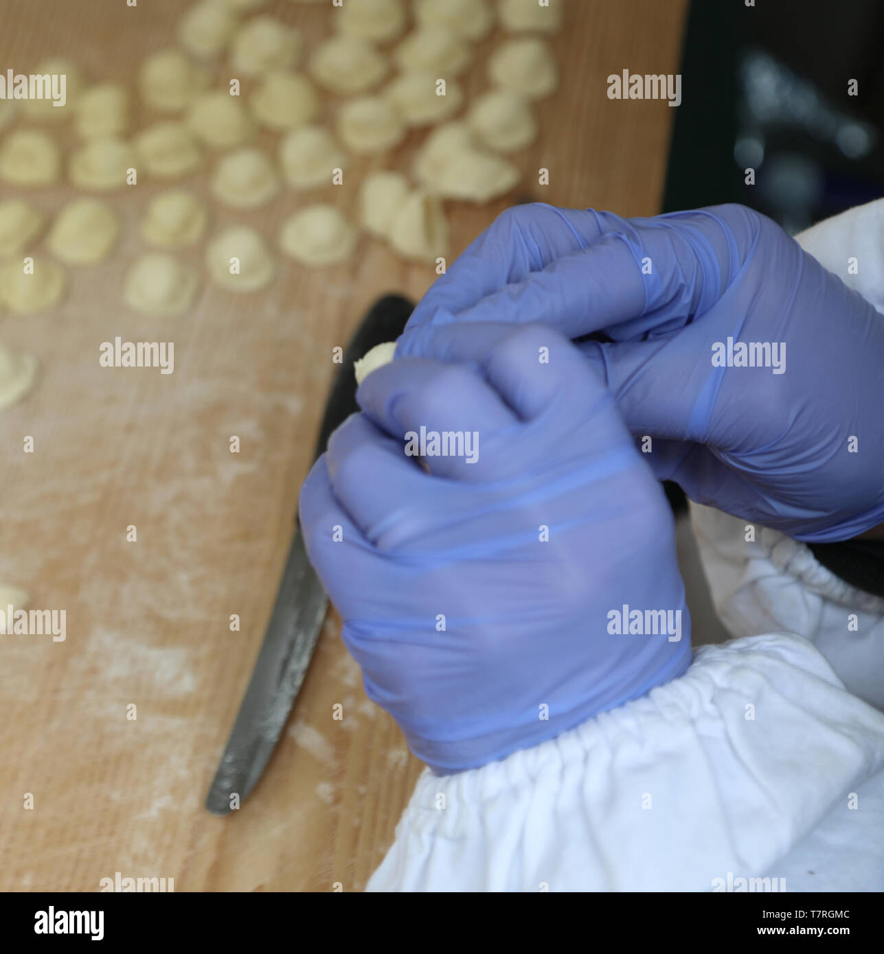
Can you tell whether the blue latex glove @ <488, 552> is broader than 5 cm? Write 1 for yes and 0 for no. 1
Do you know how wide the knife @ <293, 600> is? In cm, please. Approximately 1.8 cm
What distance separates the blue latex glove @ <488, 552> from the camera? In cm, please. Approximately 34.9 cm
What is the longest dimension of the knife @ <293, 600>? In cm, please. Approximately 19.9 cm
